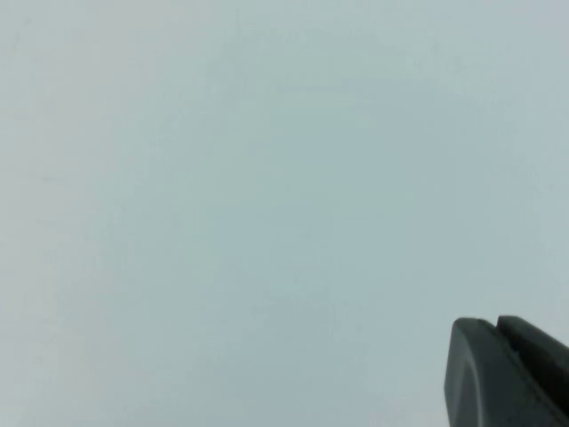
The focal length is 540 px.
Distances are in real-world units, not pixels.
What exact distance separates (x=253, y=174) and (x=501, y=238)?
16.1cm

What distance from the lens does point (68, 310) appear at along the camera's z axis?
0.347 meters

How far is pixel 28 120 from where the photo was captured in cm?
33.2

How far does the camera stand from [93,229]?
0.340 metres

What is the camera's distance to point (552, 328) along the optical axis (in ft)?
1.154

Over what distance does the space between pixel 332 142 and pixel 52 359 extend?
229 mm

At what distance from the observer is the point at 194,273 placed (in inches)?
13.55

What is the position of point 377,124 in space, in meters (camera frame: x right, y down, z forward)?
(0.059, -0.060, 0.332)

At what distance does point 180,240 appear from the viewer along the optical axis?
13.44 inches

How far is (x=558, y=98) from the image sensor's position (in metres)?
0.329

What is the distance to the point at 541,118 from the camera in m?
0.331

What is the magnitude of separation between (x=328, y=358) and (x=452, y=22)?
0.728 feet

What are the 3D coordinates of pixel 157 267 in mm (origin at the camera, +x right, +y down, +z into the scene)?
(-79, 30, 344)

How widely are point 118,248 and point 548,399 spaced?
0.298 m

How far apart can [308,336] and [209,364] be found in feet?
0.221

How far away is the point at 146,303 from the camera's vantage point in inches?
13.65

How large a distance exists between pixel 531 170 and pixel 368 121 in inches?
4.15

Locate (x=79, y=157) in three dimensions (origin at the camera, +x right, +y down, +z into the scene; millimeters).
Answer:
(-125, -39, 335)
